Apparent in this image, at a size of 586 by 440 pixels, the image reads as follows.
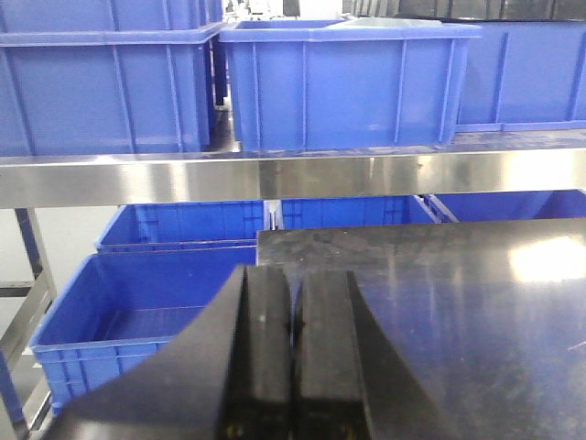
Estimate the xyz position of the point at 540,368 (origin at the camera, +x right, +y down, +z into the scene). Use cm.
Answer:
(21.6, 14.0, 38.0)

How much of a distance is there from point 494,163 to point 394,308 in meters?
0.28

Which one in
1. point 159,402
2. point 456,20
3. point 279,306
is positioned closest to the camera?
point 159,402

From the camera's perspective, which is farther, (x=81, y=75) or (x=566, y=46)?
(x=566, y=46)

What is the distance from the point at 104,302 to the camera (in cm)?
118.6

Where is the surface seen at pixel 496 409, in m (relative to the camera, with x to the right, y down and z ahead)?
(0.161, 0.157, 0.342)

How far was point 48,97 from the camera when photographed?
582 millimetres

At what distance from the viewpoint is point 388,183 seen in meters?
0.61

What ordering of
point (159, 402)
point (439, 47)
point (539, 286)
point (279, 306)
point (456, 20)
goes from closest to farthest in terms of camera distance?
point (159, 402), point (279, 306), point (539, 286), point (439, 47), point (456, 20)

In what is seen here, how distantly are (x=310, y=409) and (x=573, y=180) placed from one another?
2.256 ft

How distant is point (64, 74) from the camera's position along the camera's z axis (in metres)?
0.57

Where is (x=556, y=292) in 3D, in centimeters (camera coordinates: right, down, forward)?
(29.2, 9.9, 48.6)

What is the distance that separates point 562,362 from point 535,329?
0.04m

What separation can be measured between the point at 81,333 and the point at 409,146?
2.828 ft

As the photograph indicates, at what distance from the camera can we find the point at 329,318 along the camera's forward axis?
0.09 metres

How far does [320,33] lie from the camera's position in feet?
1.87

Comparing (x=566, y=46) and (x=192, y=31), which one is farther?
(x=566, y=46)

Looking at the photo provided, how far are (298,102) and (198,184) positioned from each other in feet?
0.57

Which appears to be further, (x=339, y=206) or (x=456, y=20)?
(x=339, y=206)

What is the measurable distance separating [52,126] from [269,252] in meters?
0.33

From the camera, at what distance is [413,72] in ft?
2.00

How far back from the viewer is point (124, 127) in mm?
604

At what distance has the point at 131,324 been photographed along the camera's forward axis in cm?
120.7
